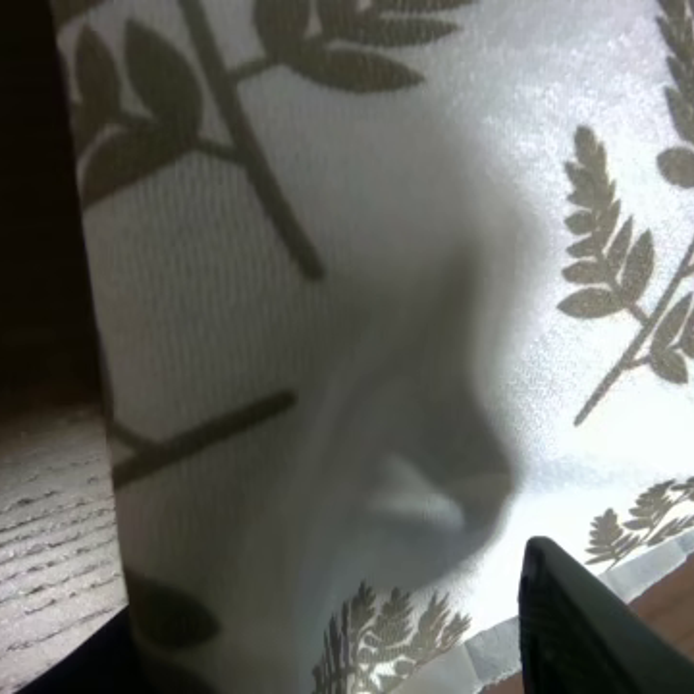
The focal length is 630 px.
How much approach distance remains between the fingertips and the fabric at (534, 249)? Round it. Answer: 4cm
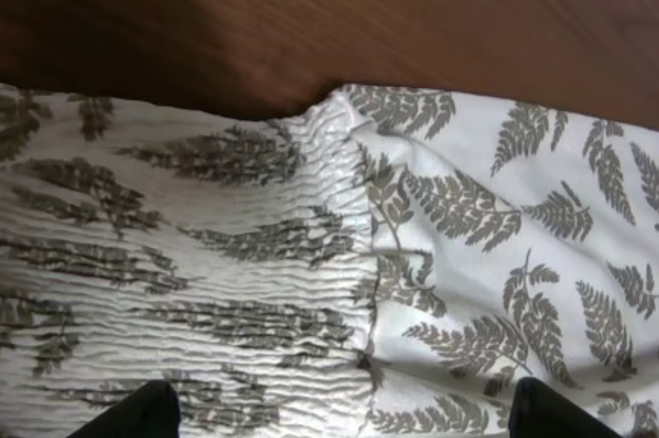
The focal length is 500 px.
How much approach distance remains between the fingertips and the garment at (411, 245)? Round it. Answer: 13cm
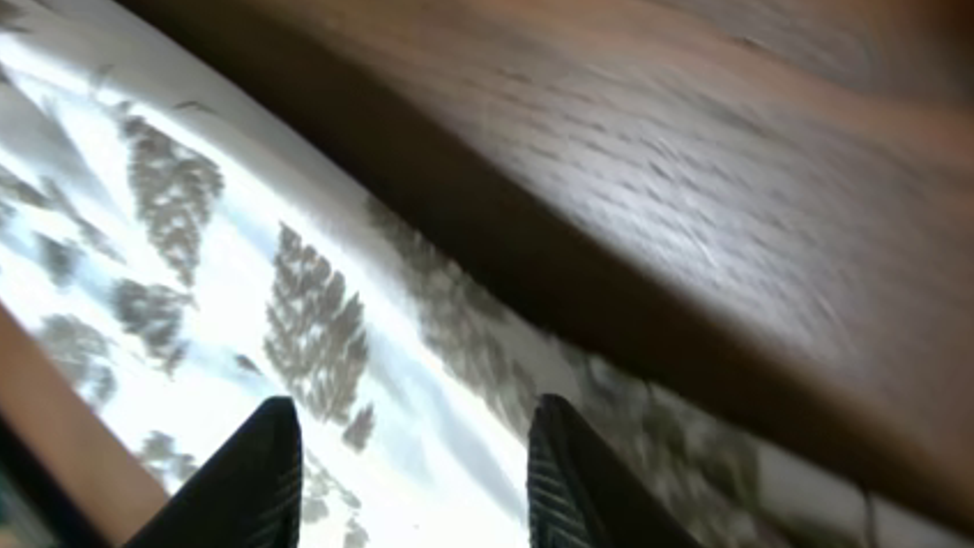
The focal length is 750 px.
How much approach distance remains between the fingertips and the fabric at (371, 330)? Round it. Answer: 8cm
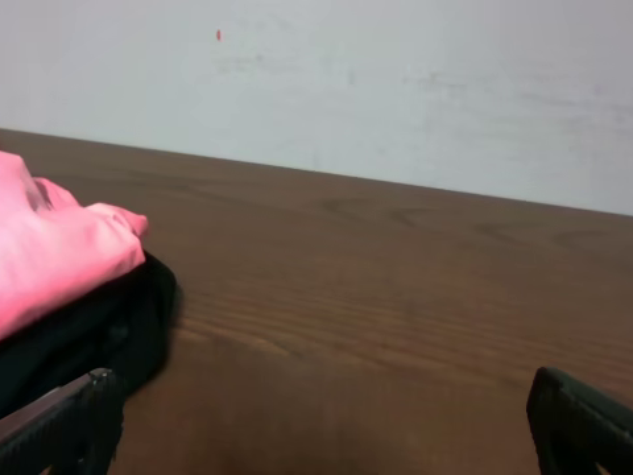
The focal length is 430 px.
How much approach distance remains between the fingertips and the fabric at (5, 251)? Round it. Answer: 11cm
